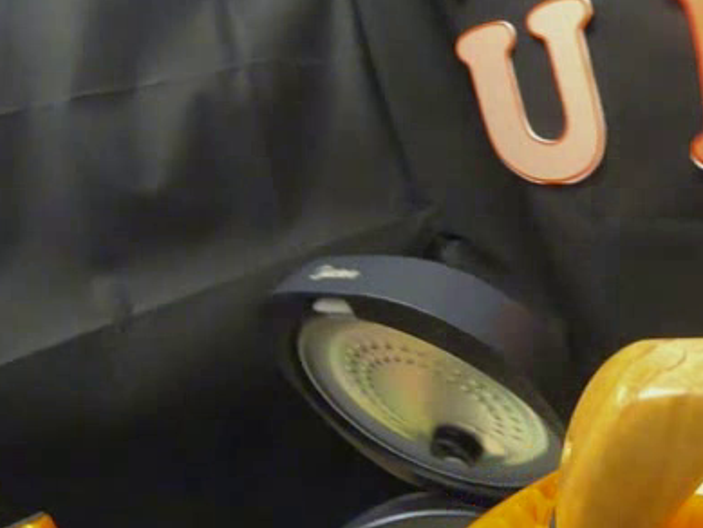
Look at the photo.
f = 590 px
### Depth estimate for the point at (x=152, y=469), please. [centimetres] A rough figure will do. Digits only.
98

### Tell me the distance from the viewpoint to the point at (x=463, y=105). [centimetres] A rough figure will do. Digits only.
94

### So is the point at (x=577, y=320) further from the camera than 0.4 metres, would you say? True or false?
True

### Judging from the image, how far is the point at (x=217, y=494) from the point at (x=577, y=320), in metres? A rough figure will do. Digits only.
0.77

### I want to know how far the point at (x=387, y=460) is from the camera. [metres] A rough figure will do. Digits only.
0.44

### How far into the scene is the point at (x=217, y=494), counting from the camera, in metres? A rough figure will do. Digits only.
1.01

